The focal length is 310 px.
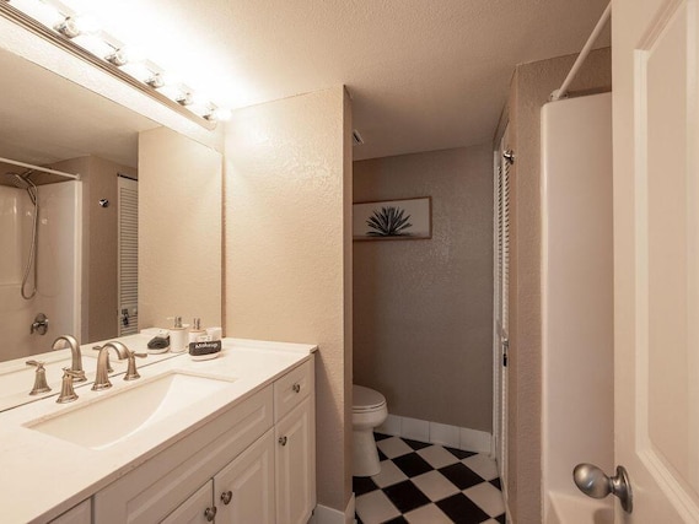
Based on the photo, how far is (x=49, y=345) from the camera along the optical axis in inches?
38.1

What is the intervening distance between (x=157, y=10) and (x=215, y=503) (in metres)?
1.59

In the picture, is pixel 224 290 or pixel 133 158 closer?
pixel 133 158

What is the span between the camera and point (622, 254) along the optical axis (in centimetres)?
60

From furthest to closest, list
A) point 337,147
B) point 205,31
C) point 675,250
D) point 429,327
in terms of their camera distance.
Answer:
point 429,327, point 337,147, point 205,31, point 675,250

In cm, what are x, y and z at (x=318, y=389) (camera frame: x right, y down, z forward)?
(-16, 63, 154)

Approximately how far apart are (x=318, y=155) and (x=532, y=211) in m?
0.99

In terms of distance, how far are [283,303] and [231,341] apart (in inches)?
14.1

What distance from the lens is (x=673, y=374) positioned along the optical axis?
0.45 meters

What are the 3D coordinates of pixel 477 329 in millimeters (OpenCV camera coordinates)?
(902, 482, 2279)

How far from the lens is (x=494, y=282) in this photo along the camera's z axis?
2217 millimetres

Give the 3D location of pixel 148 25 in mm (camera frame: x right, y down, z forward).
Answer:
(-746, -874, 1115)

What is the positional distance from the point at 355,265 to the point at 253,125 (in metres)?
1.33

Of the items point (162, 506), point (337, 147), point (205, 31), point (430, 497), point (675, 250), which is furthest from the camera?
point (430, 497)

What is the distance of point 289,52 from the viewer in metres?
1.26

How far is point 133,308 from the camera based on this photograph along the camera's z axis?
50.3 inches

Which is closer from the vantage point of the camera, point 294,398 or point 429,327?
point 294,398

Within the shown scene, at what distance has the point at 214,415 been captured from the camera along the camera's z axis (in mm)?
867

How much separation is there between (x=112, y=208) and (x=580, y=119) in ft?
6.02

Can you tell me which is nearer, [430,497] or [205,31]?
[205,31]

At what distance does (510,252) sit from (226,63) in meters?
1.54

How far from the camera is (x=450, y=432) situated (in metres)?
2.32

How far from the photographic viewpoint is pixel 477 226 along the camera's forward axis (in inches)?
89.8
